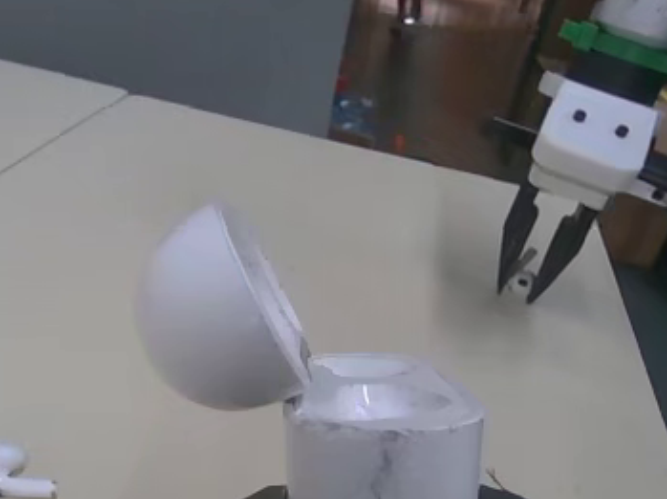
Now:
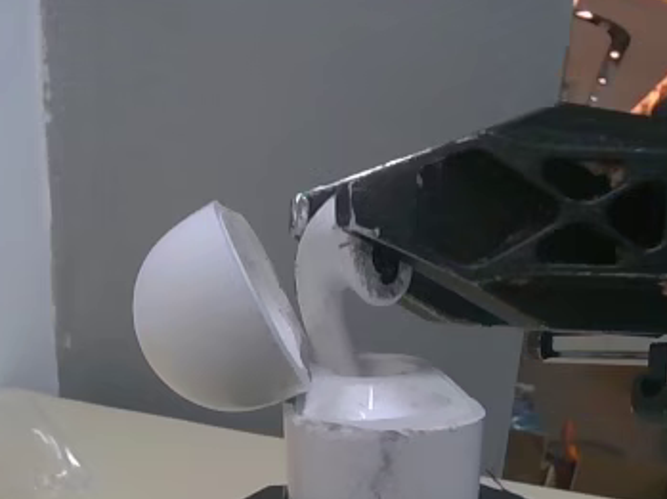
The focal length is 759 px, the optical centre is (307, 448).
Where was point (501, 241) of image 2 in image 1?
moved
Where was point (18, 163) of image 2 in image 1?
out of view
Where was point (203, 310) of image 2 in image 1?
moved
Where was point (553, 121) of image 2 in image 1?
moved
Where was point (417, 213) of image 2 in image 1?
moved
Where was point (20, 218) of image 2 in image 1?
out of view
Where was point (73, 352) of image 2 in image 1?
out of view
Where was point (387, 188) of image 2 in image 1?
moved
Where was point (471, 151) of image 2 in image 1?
moved
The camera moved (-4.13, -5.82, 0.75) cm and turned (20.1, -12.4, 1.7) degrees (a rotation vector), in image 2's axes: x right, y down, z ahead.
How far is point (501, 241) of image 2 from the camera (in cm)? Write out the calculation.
Match in image 1: it moved, so can't triangulate
Depth by eye ≈ 7.9 cm
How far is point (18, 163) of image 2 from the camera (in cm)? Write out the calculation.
Match in image 1: out of view, so can't triangulate
Depth by eye ≈ 80.3 cm
